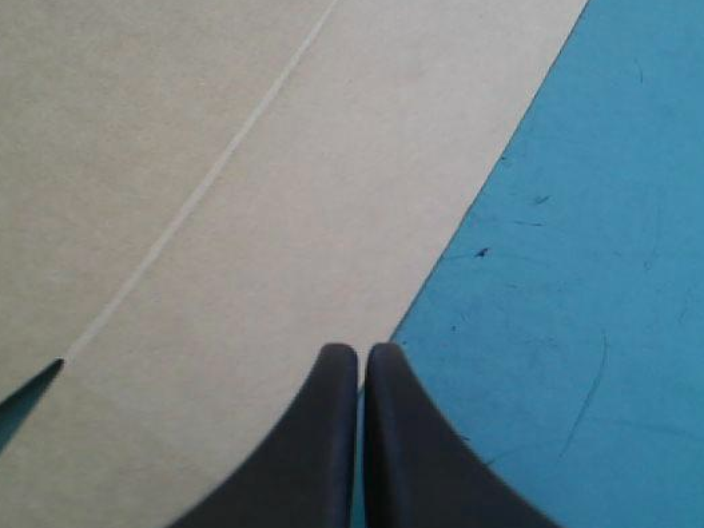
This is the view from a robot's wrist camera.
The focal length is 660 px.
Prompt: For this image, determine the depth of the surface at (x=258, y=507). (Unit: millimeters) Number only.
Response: 72

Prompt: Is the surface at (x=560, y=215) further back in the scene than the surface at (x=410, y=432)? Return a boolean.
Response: true

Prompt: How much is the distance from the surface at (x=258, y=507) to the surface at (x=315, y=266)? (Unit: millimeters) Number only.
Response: 186

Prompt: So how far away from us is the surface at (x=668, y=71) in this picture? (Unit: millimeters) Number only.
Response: 276

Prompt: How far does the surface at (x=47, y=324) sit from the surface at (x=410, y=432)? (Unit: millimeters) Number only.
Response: 205

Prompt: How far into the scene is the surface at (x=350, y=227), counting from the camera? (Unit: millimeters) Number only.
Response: 261

